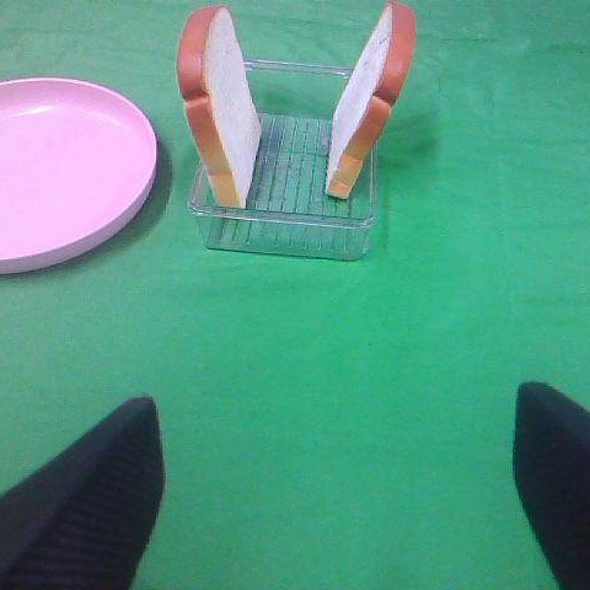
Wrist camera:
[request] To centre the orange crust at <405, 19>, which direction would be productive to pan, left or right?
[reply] Right
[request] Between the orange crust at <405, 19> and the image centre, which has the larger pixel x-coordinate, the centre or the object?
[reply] The object
